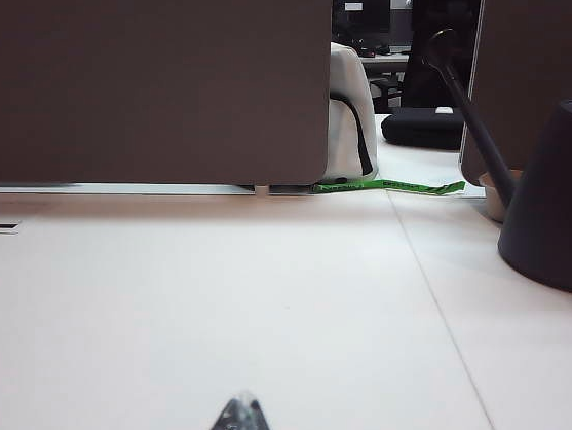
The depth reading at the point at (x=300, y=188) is 76.1 centimetres.
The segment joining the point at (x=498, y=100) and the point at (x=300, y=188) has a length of 31.7 centimetres.
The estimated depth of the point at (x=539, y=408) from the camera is 32.3 centimetres.
